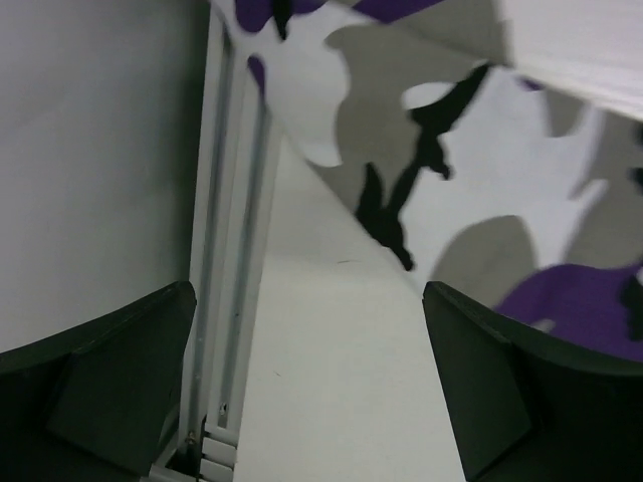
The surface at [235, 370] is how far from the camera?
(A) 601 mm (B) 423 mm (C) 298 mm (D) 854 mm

C

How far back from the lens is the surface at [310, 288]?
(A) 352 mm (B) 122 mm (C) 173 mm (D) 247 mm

D

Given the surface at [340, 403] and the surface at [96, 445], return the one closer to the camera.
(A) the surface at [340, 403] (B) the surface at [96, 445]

B

